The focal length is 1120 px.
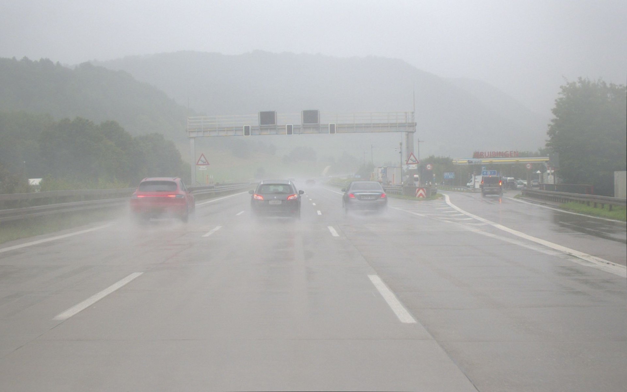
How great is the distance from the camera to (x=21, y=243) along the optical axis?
27.8m

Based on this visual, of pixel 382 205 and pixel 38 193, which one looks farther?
pixel 382 205

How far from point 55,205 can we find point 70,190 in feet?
10.1

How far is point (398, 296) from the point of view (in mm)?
15090

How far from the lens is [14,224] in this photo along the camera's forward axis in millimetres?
31222

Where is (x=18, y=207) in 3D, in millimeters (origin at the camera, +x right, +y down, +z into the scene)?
(-8252, 433, 31507)

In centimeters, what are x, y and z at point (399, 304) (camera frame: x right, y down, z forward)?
(113, 143, 1432)

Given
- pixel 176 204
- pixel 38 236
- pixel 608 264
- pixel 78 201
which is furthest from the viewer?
pixel 78 201

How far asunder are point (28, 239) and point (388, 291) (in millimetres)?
15366

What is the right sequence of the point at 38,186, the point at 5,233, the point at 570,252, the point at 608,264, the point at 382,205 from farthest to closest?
the point at 382,205 > the point at 38,186 > the point at 5,233 > the point at 570,252 > the point at 608,264

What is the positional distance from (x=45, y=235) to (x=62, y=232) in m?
2.04

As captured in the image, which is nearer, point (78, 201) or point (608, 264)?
point (608, 264)

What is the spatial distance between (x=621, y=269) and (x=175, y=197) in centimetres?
1926

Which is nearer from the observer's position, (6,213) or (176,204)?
(6,213)

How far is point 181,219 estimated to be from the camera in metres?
36.3

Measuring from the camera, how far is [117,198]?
47.3 meters

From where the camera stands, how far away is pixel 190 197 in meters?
36.3

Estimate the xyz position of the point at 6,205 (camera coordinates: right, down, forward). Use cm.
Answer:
(-860, 38, 3158)

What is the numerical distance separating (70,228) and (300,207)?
802 centimetres

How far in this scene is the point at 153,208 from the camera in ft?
119

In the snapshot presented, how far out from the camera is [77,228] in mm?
35059

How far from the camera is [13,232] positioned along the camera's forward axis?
1181 inches

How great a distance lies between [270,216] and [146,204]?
4.55 meters
